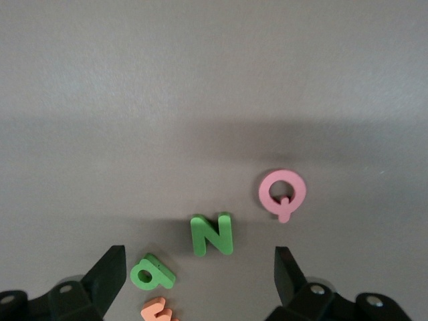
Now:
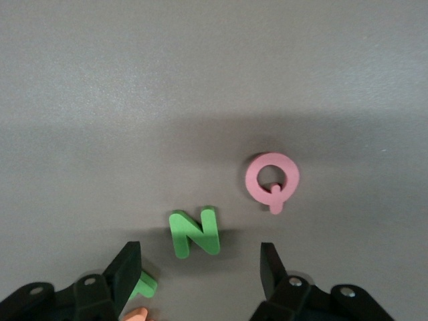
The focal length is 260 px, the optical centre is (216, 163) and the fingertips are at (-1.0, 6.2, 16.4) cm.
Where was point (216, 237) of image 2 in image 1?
[230, 239]
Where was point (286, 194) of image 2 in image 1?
[294, 206]
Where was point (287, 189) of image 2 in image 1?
[294, 202]
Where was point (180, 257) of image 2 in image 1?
[197, 256]
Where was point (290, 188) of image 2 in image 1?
[297, 201]
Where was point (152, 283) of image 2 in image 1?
[171, 275]
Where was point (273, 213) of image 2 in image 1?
[282, 222]
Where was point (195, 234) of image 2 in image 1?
[212, 236]
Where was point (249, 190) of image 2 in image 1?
[262, 201]
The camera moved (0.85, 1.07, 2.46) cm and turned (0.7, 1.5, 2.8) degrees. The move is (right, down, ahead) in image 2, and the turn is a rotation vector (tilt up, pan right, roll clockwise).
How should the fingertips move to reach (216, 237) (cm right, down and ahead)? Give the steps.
Match in image 1: (230, 239)
Lens distortion: small
With the camera's turn undone = (230, 239) rotated by (-0.7, -1.5, -2.8) degrees = (227, 242)
Shift in x = 227 - 216 = 11 px
Pixels from centre = 227 - 216 = 11 px
Depth = (focal length · move right - pixels from centre · move ahead) / shift = (260 · 0.85 - 11 · 2.46) / 11 = (221 - 27.06) / 11 = 193.94 / 11 = 17.6 cm
Right of the camera = (x - centre x) · depth / focal length = (216 - 216) · 17.6 / 260 = 0.0 cm
Down from the camera = (y - centre y) · depth / focal length = (237 - 163) · 17.6 / 260 = 5.0 cm
Offset = (right, down, depth) - fingertips = (0.0, 5.0, 17.6) - (-1.0, 6.2, 16.4) = (1.0, -1.2, 1.2) cm
Is that point where the fingertips would close? maybe
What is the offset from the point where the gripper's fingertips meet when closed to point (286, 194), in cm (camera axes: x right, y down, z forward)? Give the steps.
Match in image 1: (294, 206)
Lens distortion: small, but there's too little parallax to triangulate reliably
Depth by eye ≈ 16.2 cm
Right of the camera = (x - centre x) · depth / focal length = (286 - 216) · 16.2 / 260 = 4.4 cm
Down from the camera = (y - centre y) · depth / focal length = (194 - 163) · 16.2 / 260 = 1.9 cm
Offset = (right, down, depth) - fingertips = (4.4, 1.9, 16.2) - (-1.0, 6.2, 16.4) = (5.4, -4.3, -0.2) cm
Is that point where the fingertips would close? no
